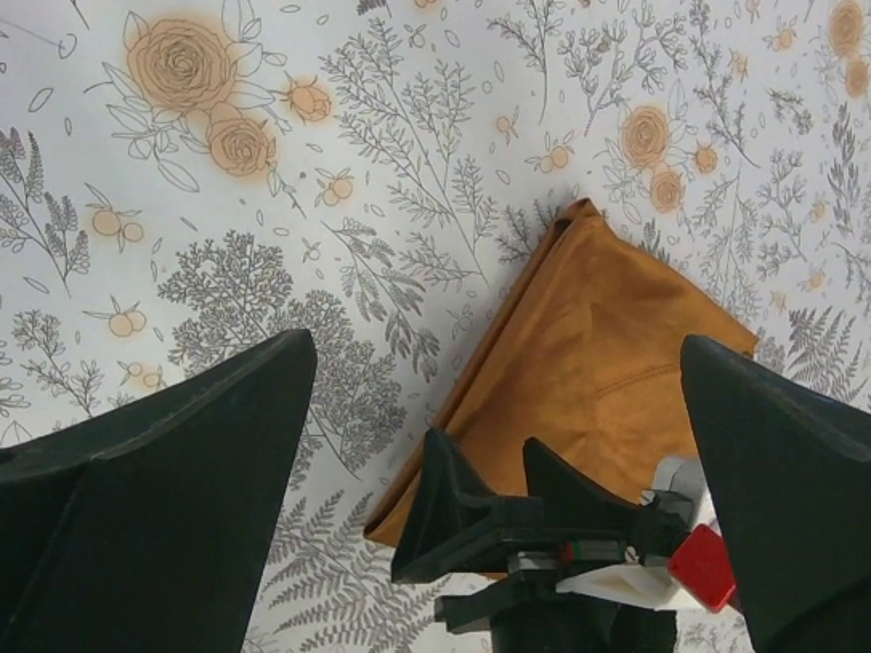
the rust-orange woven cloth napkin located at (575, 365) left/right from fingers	right: 0.049 metres
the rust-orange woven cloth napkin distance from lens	0.408 metres
